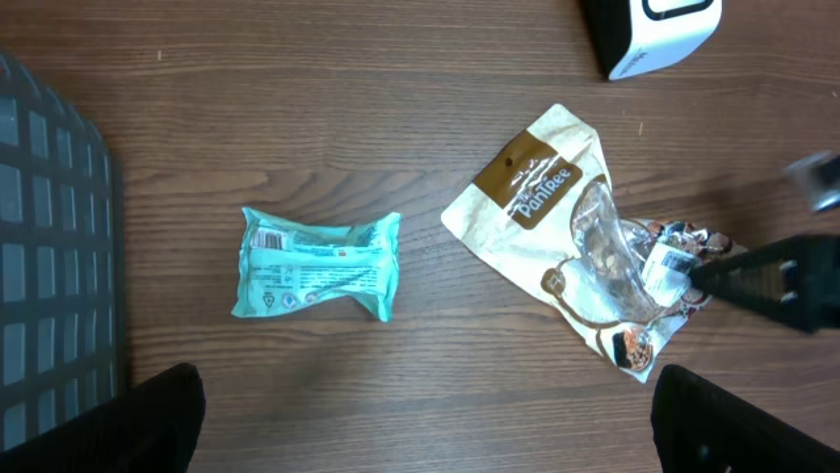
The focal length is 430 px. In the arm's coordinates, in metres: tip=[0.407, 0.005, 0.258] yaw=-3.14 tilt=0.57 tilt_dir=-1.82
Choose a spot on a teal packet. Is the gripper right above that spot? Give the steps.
Teal packet: at (307, 264)
Going straight down, the gripper lands at: (371, 311)
Error right in the picture ≈ -0.048 m
Error up in the picture ≈ 0.034 m
Picture right, in the arm's axes = (cos(yaw), sin(yaw)) = (cos(-3.14), sin(-3.14)) = (-1.000, -0.002)
Picture up, in the arm's axes = (-sin(yaw), cos(yaw)) = (0.002, -1.000)
Move = error right × picture right + error up × picture up = -0.048 × (-1.000, -0.002) + 0.034 × (0.002, -1.000) = (0.048, -0.034) m
New position = tip + move = (0.407, 0.005) + (0.048, -0.034) = (0.455, -0.029) m
Length of the move = √(0.048² + (-0.034)²) = 0.059 m
Lined up (within 0.02 m)? 0.059 ≥ 0.02, so no
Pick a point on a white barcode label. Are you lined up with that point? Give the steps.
White barcode label: at (670, 263)
Going straight down, the gripper lands at: (371, 311)
Error right in the picture ≈ 0.282 m
Error up in the picture ≈ 0.042 m
Picture right, in the arm's axes = (cos(yaw), sin(yaw)) = (cos(-3.14), sin(-3.14)) = (-1.000, -0.002)
Picture up, in the arm's axes = (-sin(yaw), cos(yaw)) = (0.002, -1.000)
Move = error right × picture right + error up × picture up = 0.282 × (-1.000, -0.002) + 0.042 × (0.002, -1.000) = (-0.282, -0.043) m
New position = tip + move = (0.407, 0.005) + (-0.282, -0.043) = (0.125, -0.038) m
Length of the move = √((-0.282)² + (-0.043)²) = 0.285 m
Lined up (within 0.02 m)? 0.285 ≥ 0.02, so no
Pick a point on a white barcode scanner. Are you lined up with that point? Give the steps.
White barcode scanner: at (649, 32)
Going straight down, the gripper lands at: (371, 311)
Error right in the picture ≈ 0.220 m
Error up in the picture ≈ 0.228 m
Picture right, in the arm's axes = (cos(yaw), sin(yaw)) = (cos(-3.14), sin(-3.14)) = (-1.000, -0.002)
Picture up, in the arm's axes = (-sin(yaw), cos(yaw)) = (0.002, -1.000)
Move = error right × picture right + error up × picture up = 0.220 × (-1.000, -0.002) + 0.228 × (0.002, -1.000) = (-0.220, -0.228) m
New position = tip + move = (0.407, 0.005) + (-0.220, -0.228) = (0.187, -0.223) m
Length of the move = √((-0.220)² + (-0.228)²) = 0.317 m
Lined up (within 0.02 m)? 0.317 ≥ 0.02, so no
